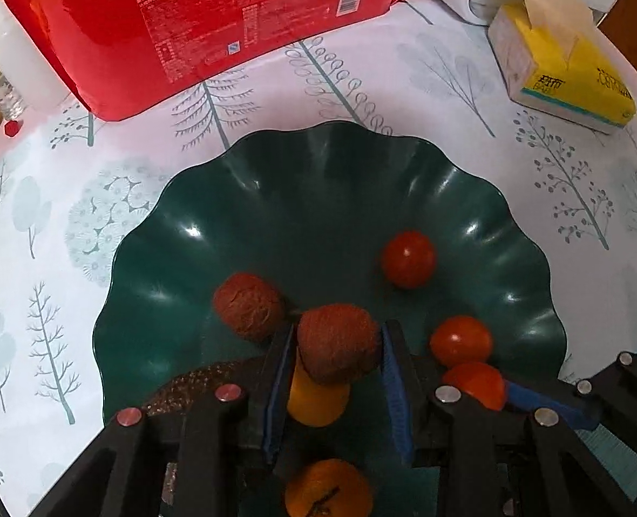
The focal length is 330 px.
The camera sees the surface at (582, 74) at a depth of 6.6 inches.
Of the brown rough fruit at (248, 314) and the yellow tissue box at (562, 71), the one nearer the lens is the brown rough fruit.
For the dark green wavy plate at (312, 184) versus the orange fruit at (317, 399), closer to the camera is the orange fruit.
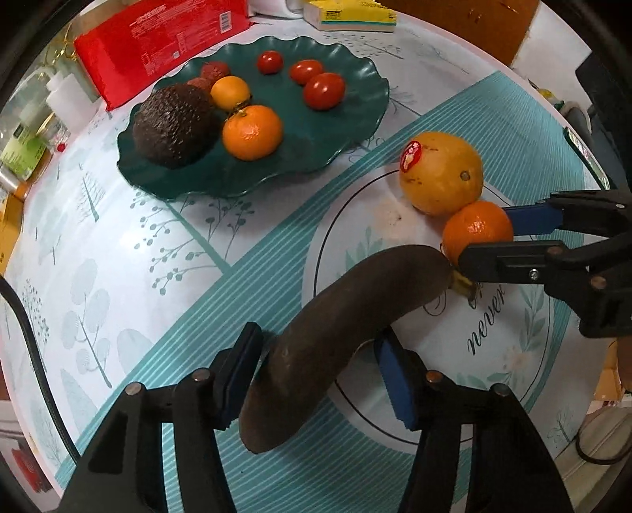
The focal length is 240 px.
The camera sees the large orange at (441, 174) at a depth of 4.1 inches.
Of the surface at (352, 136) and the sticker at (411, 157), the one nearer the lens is the sticker at (411, 157).
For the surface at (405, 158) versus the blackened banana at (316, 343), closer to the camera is the blackened banana at (316, 343).
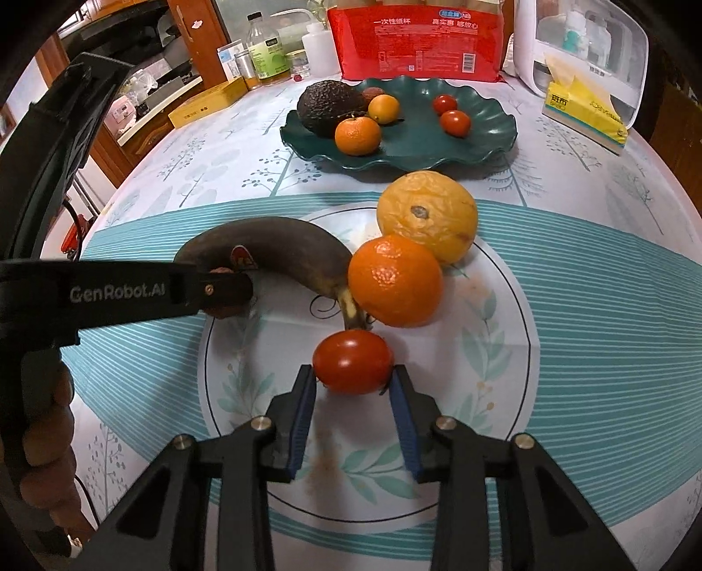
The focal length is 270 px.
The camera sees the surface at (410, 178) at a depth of 4.9 inches.
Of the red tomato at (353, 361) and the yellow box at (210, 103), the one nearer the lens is the red tomato.
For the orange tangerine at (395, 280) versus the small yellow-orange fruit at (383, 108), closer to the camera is the orange tangerine.
